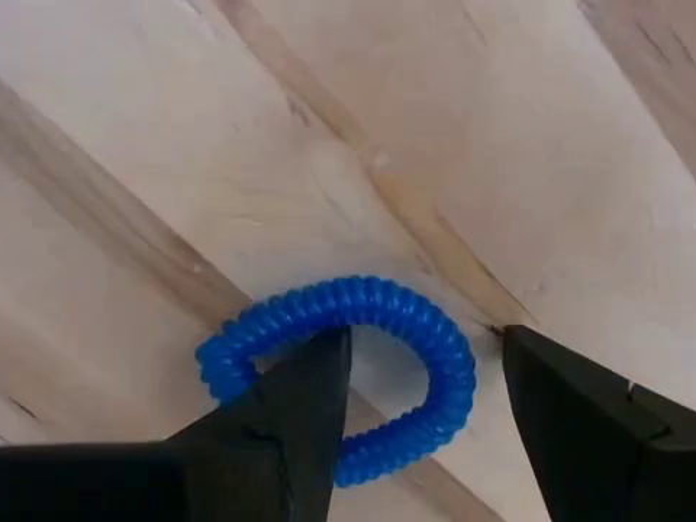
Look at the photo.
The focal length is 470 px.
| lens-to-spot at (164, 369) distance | 10.7 cm |
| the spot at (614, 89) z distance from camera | 7.9 cm |
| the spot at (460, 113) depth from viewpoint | 8.2 cm |
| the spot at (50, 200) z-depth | 9.4 cm |
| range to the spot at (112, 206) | 9.4 cm |
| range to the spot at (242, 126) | 8.6 cm |
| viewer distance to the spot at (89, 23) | 8.2 cm |
